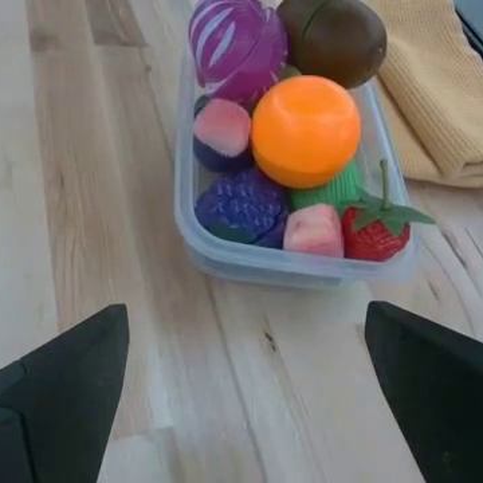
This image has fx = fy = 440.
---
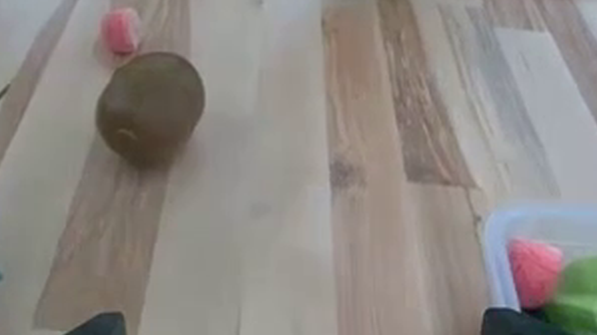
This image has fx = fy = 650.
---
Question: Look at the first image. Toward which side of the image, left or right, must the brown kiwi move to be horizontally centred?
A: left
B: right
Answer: A: left

